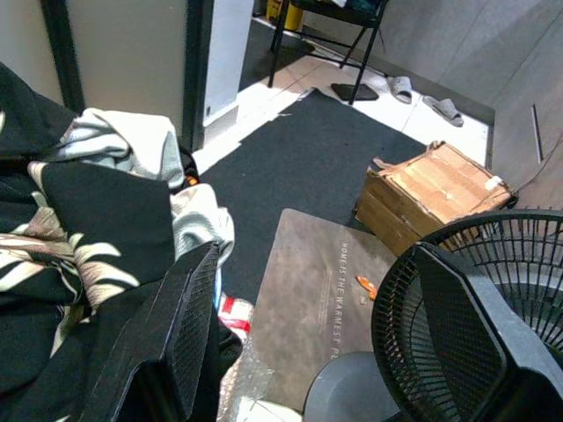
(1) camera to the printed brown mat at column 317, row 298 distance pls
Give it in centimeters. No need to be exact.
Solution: 88 centimeters
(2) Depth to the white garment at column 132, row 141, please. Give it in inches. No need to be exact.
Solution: 11 inches
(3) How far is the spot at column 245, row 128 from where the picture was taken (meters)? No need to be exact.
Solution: 1.27 meters
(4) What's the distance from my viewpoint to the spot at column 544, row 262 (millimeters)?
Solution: 357 millimeters
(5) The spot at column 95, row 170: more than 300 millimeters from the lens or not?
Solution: no
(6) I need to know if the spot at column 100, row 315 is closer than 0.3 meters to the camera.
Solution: yes
